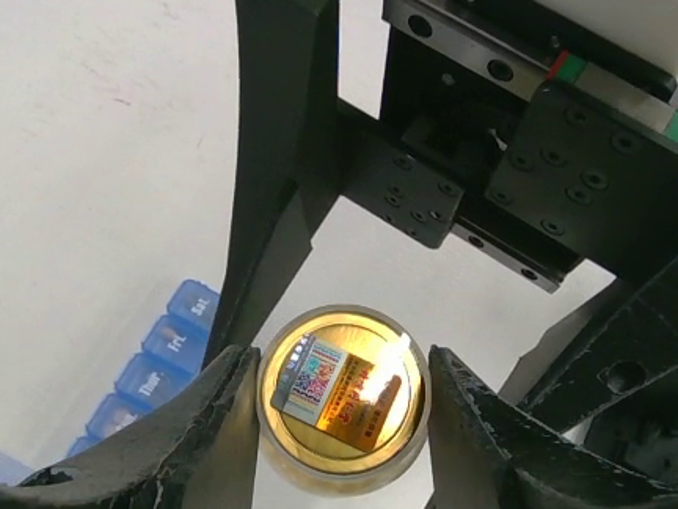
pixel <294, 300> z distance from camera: 16.8 in
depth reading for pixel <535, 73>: 5.1 in
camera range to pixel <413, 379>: 5.4 in
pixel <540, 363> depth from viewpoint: 6.5 in
